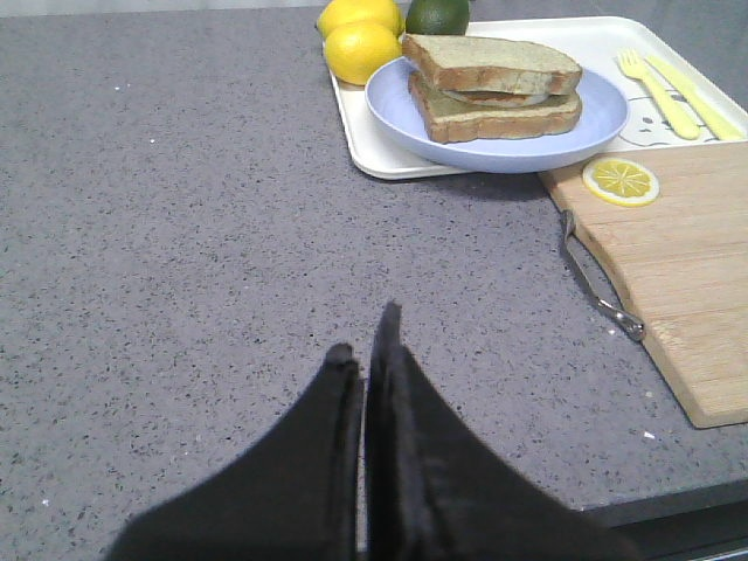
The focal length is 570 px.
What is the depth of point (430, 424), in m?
0.082
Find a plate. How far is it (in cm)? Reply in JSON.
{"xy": [603, 117], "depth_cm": 49.6}
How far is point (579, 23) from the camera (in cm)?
68.5
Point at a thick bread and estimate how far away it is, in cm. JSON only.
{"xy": [458, 63], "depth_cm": 44.9}
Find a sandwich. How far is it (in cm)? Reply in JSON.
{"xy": [476, 87], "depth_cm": 45.3}
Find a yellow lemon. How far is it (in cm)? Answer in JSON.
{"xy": [622, 181], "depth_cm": 44.7}
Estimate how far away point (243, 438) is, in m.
0.307
